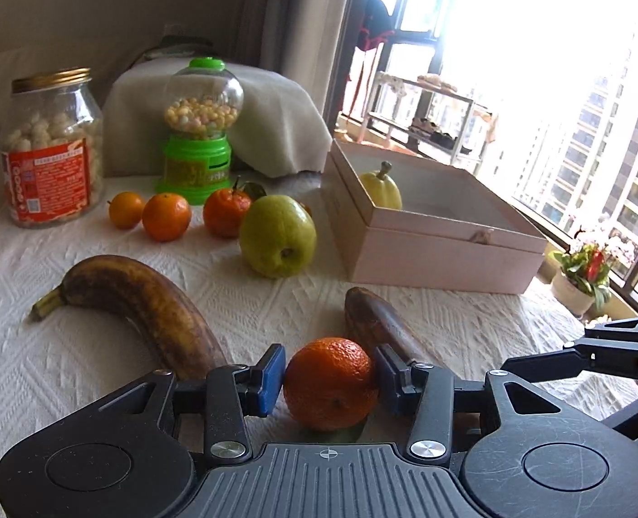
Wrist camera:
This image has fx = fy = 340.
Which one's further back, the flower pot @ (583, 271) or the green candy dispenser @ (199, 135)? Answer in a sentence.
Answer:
Measured from the camera, the farther of the flower pot @ (583, 271) and the green candy dispenser @ (199, 135) is the flower pot.
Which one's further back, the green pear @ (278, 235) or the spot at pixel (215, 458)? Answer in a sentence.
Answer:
Measured from the camera, the farther of the green pear @ (278, 235) and the spot at pixel (215, 458) is the green pear @ (278, 235).
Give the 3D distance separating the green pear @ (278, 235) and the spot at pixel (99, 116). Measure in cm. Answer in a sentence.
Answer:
The green pear @ (278, 235) and the spot at pixel (99, 116) are 22.7 cm apart.
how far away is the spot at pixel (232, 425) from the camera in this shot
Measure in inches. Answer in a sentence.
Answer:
From where the picture was taken, the spot at pixel (232, 425) is about 2.7 in away.
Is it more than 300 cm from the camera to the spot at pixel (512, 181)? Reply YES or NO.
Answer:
NO.
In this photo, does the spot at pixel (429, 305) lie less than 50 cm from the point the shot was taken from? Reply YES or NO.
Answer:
YES.
